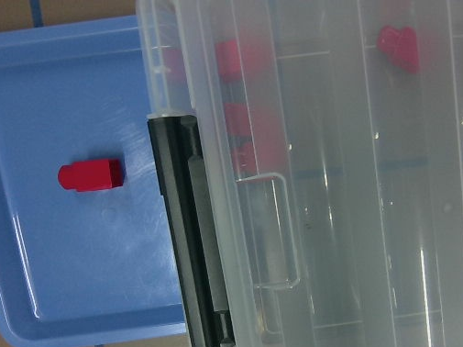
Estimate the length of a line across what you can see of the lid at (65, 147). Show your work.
Real span ≈ 33.0 cm
Opposite edges: (50, 27), (92, 344)
Span in pixels = sqrt((92 - 50)^2 + (344 - 27)^2) = 320 px
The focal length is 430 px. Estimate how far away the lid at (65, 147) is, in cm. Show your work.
Depth = focal length * real span / span in pixels = 430 * 33.0 / 320 = 44.3 cm
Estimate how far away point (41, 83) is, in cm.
44.7
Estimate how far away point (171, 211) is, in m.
0.297
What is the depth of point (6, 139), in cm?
45.6
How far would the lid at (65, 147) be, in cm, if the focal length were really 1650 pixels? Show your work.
Depth = focal length * real span / span in pixels = 1650 * 33.0 / 320 = 170.2 cm
